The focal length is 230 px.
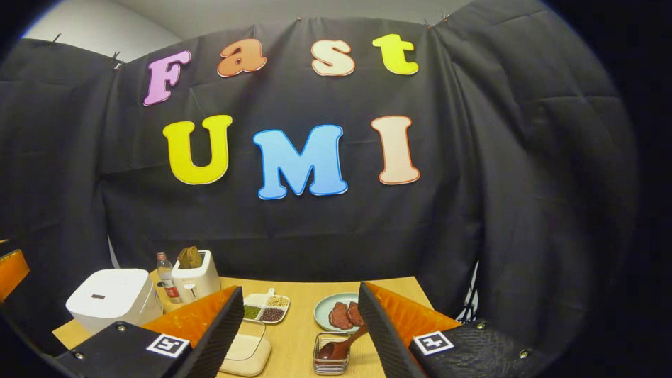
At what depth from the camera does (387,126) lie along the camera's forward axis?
0.853 m

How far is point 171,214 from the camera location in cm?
77.4

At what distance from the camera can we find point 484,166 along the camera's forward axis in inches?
28.02

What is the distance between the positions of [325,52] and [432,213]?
890mm

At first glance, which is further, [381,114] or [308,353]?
[381,114]

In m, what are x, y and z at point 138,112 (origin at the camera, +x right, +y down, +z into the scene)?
(-0.924, -0.437, 0.724)

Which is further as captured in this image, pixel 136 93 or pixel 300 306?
pixel 136 93

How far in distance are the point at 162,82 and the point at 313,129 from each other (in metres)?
0.816

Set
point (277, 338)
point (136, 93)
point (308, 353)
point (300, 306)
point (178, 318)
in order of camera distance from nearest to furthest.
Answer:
point (178, 318) < point (308, 353) < point (277, 338) < point (300, 306) < point (136, 93)

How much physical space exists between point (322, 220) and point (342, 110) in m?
0.487

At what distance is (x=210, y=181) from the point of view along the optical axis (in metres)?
0.795

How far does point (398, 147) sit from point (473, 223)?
0.448 metres

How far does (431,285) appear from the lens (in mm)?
814

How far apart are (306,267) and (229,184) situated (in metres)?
0.480

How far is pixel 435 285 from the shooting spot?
2.647 feet

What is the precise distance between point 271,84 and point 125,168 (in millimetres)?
820

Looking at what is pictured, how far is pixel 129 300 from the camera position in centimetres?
29.1

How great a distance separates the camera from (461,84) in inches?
30.39

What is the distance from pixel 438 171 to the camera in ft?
2.802

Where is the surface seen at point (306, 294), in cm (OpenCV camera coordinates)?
(-8.5, 38.9, 66.4)

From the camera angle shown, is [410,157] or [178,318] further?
[410,157]

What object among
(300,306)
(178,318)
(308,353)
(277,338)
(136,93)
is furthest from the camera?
(136,93)

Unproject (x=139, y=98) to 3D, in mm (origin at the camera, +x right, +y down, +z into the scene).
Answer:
(-939, -530, 717)
